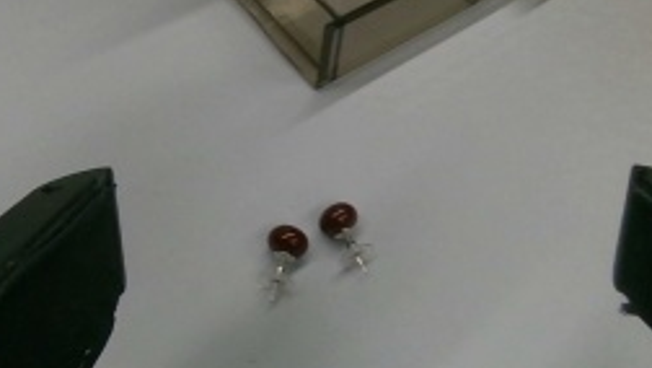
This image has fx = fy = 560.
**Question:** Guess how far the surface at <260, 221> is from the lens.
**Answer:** 167 mm

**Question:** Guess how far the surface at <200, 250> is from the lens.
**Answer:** 160 mm

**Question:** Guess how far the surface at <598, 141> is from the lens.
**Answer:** 194 mm

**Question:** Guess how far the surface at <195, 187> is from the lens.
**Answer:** 171 mm

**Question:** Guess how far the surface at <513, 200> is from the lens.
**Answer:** 178 mm

